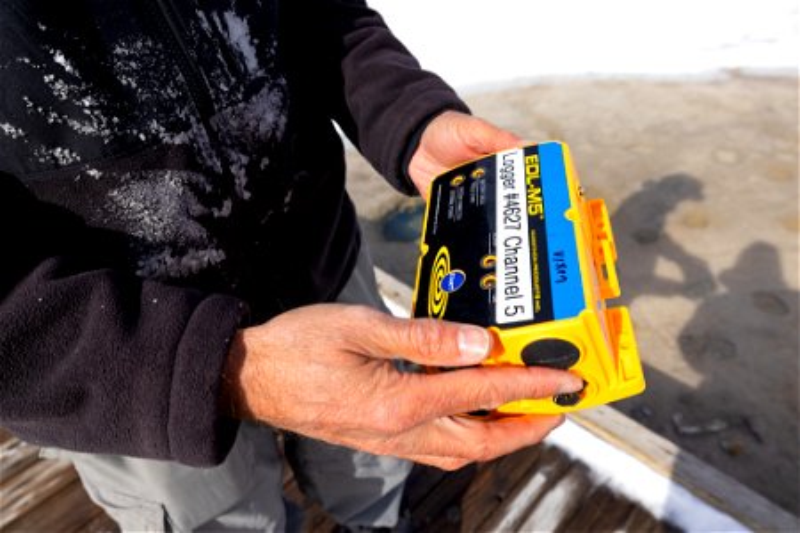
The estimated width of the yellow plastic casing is 5 inches.
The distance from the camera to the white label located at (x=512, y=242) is 20 inches.
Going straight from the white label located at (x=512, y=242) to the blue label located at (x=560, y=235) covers 1 inch.
